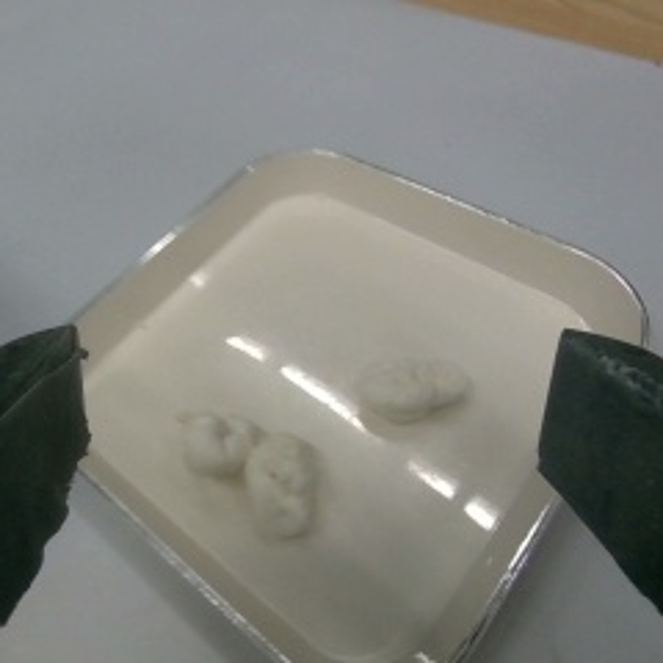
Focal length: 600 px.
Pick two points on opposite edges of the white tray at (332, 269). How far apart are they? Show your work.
True span ≈ 15.1 cm
Opposite edges: (111, 288), (547, 516)
Apparent span = √((547 − 111)² + (516 − 288)²) = 492 px
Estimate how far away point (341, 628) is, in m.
0.152
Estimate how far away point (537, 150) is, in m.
0.247
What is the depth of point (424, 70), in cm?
29.1
